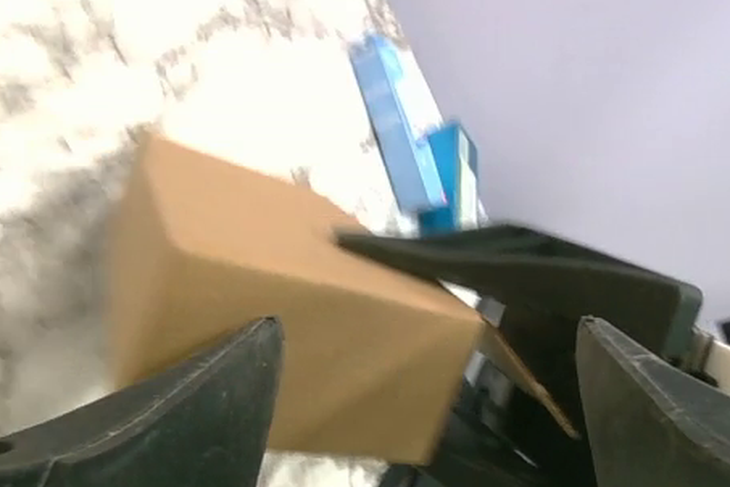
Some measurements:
In the left-right direction, the cardboard seen at (221, 244) is displaced from the claw by 5.0 centimeters left.
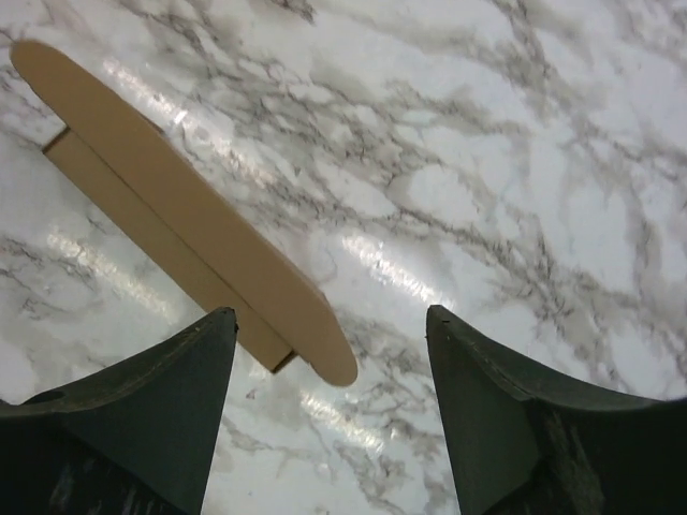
In the left-right direction, the cardboard seen at (113, 155) is displaced from the claw by 11.9 centimeters left.
